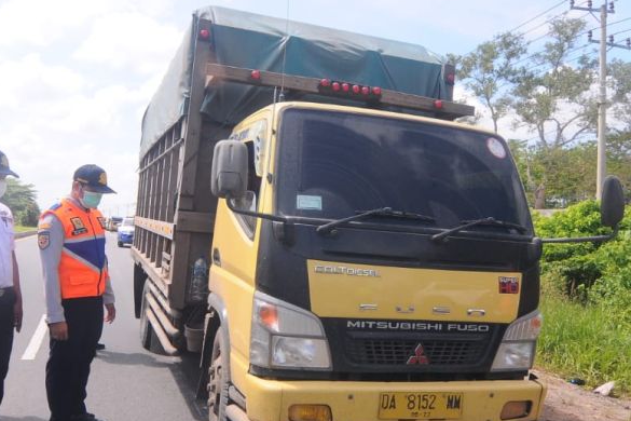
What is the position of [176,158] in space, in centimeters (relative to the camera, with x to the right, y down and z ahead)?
(-121, -46, 585)

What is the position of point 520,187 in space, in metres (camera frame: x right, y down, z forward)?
(1.30, -0.15, 4.36)

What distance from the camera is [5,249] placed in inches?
166

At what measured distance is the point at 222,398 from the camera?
3.93m

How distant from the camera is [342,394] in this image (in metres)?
3.42

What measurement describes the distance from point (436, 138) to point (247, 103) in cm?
165

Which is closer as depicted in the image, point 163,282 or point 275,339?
point 275,339

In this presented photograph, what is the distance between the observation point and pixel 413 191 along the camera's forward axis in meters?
4.02

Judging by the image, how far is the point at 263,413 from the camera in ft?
11.1

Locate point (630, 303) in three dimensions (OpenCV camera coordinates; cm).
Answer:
(411, 122, 893)

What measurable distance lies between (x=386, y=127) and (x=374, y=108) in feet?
3.28

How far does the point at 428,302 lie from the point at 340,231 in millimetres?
618

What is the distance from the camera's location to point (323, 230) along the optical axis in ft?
11.7

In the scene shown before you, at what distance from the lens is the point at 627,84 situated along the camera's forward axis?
2965cm

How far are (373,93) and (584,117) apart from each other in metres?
29.3

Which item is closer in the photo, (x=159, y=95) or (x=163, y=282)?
(x=163, y=282)

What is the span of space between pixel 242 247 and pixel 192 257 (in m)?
1.34

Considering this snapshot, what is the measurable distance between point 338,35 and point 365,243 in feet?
9.11

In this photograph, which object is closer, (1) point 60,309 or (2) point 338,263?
(2) point 338,263

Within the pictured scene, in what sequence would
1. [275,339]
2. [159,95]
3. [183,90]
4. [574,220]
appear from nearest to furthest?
[275,339] < [183,90] < [159,95] < [574,220]

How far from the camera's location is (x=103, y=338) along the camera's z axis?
336 inches

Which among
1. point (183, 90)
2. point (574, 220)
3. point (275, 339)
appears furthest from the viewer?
point (574, 220)

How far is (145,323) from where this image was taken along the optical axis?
26.1 feet
